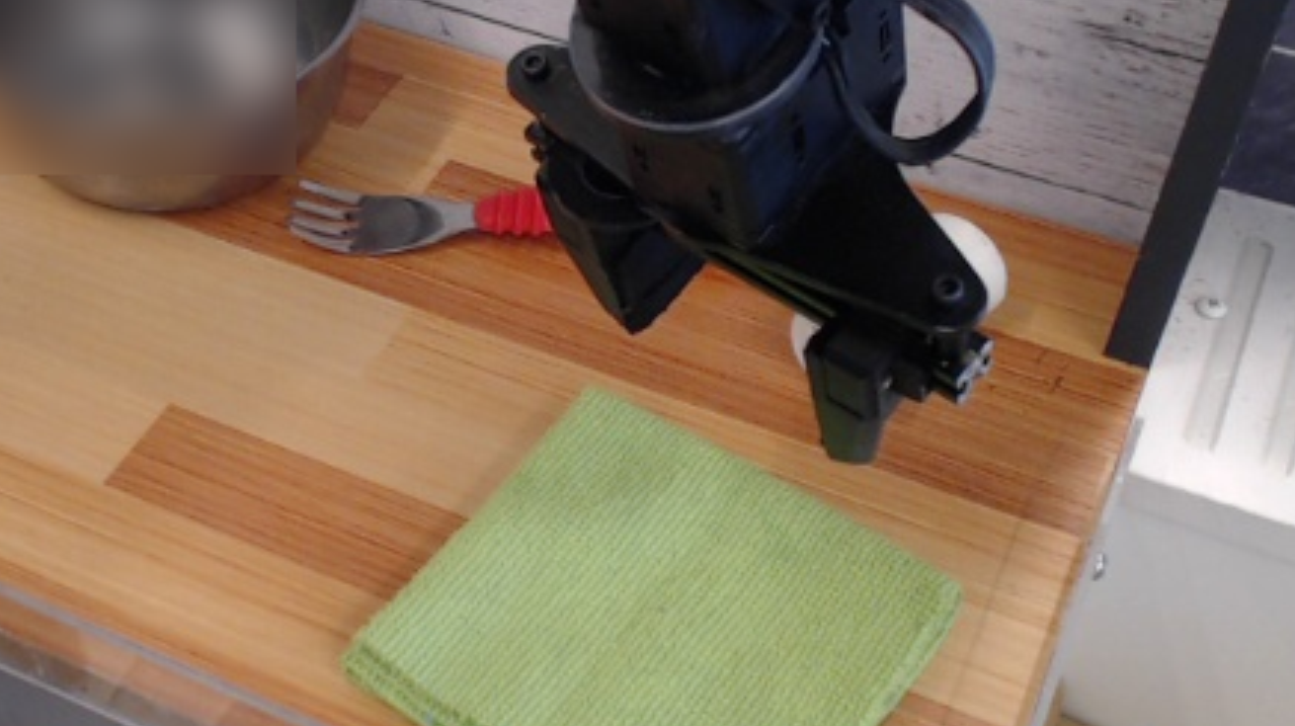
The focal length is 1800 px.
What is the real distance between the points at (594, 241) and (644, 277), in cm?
2.7
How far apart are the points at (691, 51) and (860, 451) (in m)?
0.109
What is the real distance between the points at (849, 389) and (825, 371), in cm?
0.5
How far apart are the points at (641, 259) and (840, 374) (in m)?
0.065
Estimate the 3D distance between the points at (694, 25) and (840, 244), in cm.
6.5
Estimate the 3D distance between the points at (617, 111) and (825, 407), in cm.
8.6
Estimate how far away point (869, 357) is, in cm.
31.2
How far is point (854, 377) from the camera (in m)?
0.313
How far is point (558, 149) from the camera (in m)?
0.349
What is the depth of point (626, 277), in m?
0.368
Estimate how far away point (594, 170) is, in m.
0.345
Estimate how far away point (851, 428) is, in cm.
33.4
